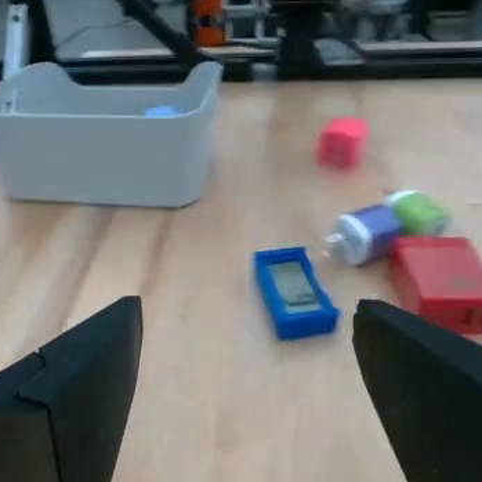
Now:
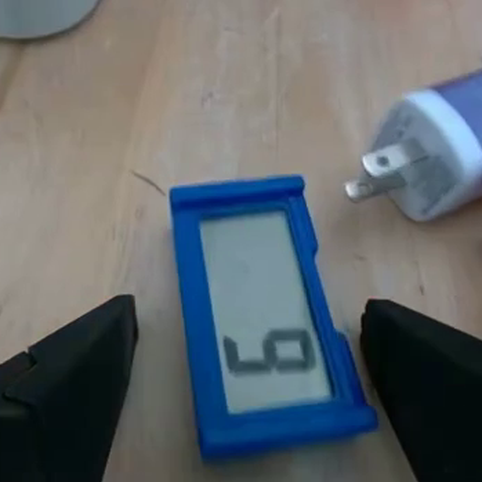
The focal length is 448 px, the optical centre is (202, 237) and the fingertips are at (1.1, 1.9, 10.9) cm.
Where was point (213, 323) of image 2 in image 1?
[278, 292]
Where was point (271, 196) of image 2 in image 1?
[293, 254]
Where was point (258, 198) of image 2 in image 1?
[289, 254]
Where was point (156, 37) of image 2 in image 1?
[234, 205]
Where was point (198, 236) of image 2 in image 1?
[270, 267]
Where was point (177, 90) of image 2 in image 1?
[249, 225]
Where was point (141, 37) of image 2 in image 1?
[227, 205]
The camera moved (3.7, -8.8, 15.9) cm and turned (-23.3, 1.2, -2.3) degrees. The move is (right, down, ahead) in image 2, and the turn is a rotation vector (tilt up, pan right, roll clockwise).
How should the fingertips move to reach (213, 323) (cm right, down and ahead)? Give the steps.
Same point in image 1: (278, 292)
Lens distortion: small
With the camera's turn undone = (278, 292) rotated by (23.3, -1.2, 2.3) degrees = (272, 109)
Parallax in y = 109 − 323 = -214 px
Pixels from centre = 109 − 237 = -128 px
Depth = (focal length × move down − pixels from centre × move ahead) / parallax = (448 × (-8.8) − (-128) × 15.9) / (-214) = (-3942.4 − (-2035.2)) / (-214) = -1907.2 / (-214) = 8.9 cm
Right of the camera = (x − centre x) × depth / focal length = (213 − 202) × 8.9 / 448 = 0.2 cm
Down from the camera = (y − centre y) × depth / focal length = (323 − 237) × 8.9 / 448 = 1.7 cm
From the fingertips = (right, down, depth) − fingertips = (0.2, 1.7, 8.9) − (1.1, 1.9, 10.9) = (-0.9, -0.2, -2.0) cm
Would closing now pinch that exact spot? yes
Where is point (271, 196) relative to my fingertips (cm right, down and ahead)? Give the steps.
Same point in image 1: (293, 254)
Lens distortion: small
With the camera's turn undone = (293, 254) rotated by (23.3, -1.2, 2.3) degrees = (292, 68)
Parallax in y = 68 − 196 = -128 px
Pixels from centre = 68 − 237 = -169 px
Depth = (focal length × move down − pixels from centre × move ahead) / parallax = (448 × (-8.8) − (-169) × 15.9) / (-128) = (-3942.4 − (-2687.1)) / (-128) = -1255.3 / (-128) = 9.8 cm
Right of the camera = (x − centre x) × depth / focal length = (271 − 202) × 9.8 / 448 = 1.5 cm
Down from the camera = (y − centre y) × depth / focal length = (196 − 237) × 9.8 / 448 = -0.9 cm
From the fingertips = (right, down, depth) − fingertips = (1.5, -0.9, 9.8) − (1.1, 1.9, 10.9) = (0.4, -2.8, -1.1) cm
Would closing now pinch that exact spot? no
